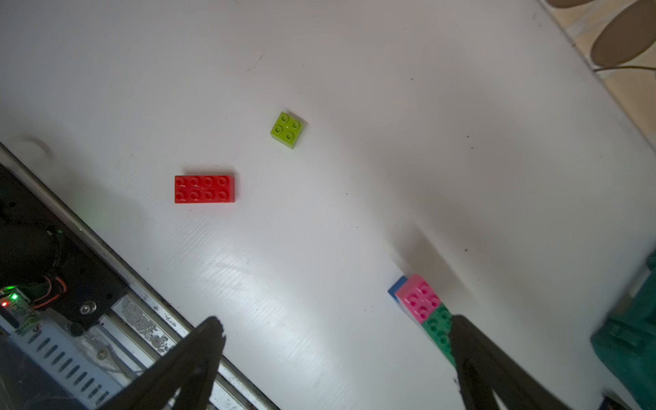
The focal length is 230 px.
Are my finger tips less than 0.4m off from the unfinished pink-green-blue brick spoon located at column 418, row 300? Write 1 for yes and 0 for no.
1
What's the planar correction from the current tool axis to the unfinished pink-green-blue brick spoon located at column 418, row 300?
0.097m right, 0.120m down
